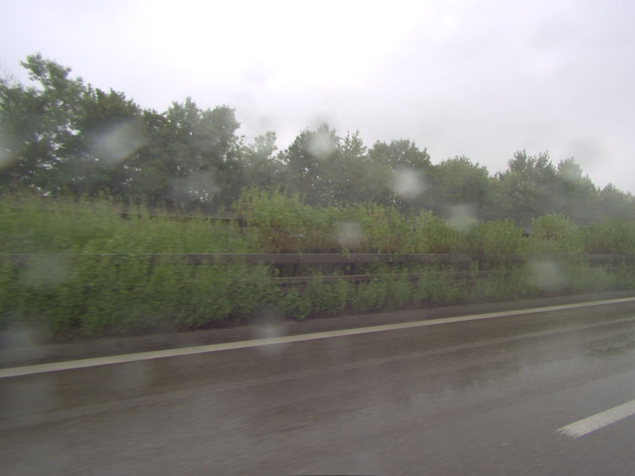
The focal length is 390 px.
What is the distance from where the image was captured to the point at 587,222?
41.5 feet

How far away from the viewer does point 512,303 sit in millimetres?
9303

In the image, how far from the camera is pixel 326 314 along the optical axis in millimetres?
7196

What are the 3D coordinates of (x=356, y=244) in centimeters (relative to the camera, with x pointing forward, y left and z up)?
(861, -87, -14)

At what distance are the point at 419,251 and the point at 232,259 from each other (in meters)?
4.26

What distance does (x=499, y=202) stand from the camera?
137ft

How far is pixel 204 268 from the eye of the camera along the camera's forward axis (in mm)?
6480

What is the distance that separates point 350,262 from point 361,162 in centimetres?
2814

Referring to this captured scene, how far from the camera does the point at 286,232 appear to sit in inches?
300

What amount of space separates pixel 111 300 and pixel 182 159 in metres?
26.9

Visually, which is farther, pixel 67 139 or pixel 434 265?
pixel 67 139

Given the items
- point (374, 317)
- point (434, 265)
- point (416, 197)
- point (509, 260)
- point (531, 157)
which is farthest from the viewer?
point (531, 157)

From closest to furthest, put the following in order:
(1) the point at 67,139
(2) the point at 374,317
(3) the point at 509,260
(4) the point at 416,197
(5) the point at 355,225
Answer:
1. (2) the point at 374,317
2. (5) the point at 355,225
3. (3) the point at 509,260
4. (1) the point at 67,139
5. (4) the point at 416,197

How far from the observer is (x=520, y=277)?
959 centimetres

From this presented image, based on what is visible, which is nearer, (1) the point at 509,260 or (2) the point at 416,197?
(1) the point at 509,260

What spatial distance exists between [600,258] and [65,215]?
50.0ft

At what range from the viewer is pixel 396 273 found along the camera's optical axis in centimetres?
822

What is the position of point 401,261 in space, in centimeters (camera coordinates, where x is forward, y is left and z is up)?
(865, -188, -51)

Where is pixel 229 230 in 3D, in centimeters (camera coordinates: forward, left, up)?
(853, 189, 16)

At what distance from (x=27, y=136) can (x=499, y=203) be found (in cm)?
4127

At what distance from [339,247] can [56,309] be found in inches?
187

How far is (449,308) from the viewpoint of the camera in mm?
8472

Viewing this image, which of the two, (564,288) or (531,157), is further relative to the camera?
(531,157)
